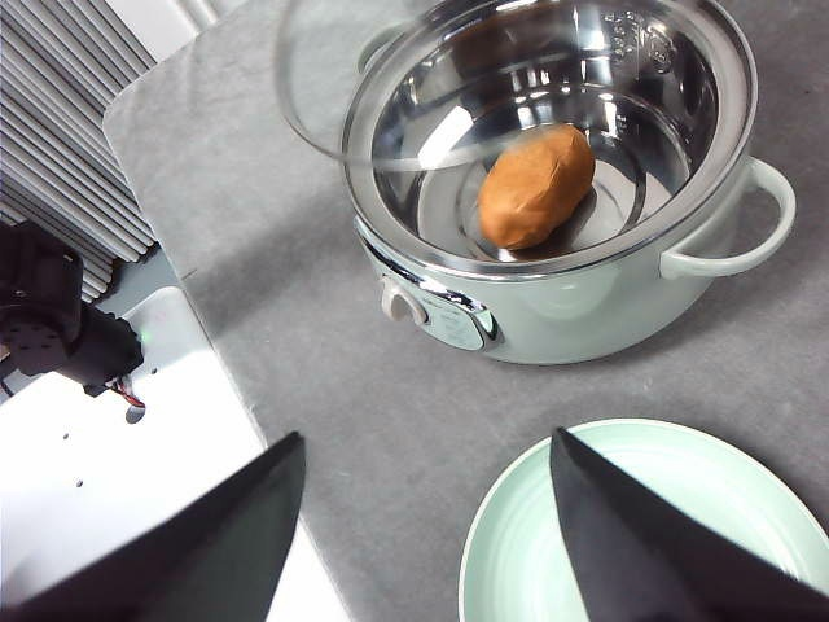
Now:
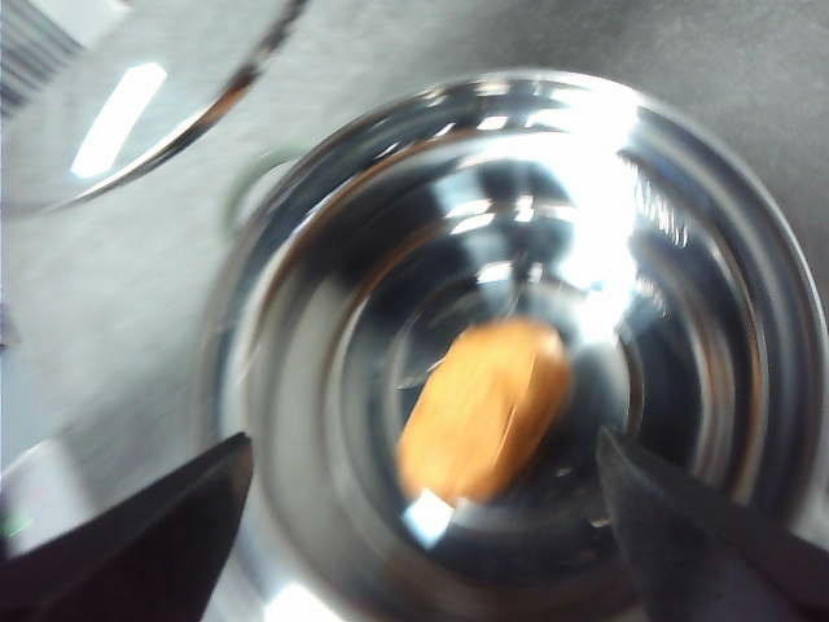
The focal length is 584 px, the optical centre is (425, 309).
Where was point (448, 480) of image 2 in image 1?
[511, 207]
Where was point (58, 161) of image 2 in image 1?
[192, 99]
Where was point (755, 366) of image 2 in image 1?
[714, 104]
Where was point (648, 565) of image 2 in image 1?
on the gripper
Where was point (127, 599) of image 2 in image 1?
on the gripper
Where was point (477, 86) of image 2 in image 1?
out of view
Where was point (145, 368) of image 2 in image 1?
[258, 230]
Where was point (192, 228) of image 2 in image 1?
[300, 137]
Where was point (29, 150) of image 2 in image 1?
[166, 93]
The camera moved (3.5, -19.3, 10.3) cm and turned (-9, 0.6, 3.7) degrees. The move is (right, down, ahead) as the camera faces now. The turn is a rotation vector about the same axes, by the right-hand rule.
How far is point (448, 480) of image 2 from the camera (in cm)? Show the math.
Match in image 1: (511, 207)
Lens distortion: small
Without the rotation = (511, 207) rotated by (9, -0.6, -3.7) degrees = (498, 104)
Shift in y = 104 − 480 = -376 px
Pixels from centre = 104 − 309 = -205 px
Depth = (focal length × move down − pixels from centre × move ahead) ÷ shift = (584 × (-19.3) − (-205) × 10.3) ÷ (-376) = (-11271.2 − (-2111.5)) ÷ (-376) = -9159.7 ÷ (-376) = 24.4 cm
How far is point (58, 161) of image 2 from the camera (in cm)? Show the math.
Match in image 1: (192, 99)
Lens distortion: small
Without the rotation = (192, 99) rotated by (9, -0.6, -3.7) degrees = (151, 5)
Shift in y = 5 − 161 = -156 px
Pixels from centre = 5 − 309 = -304 px
Depth = (focal length × move down − pixels from centre × move ahead) ÷ shift = (584 × (-19.3) − (-304) × 10.3) ÷ (-156) = (-11271.2 − (-3131.2)) ÷ (-156) = -8140 ÷ (-156) = 52.2 cm
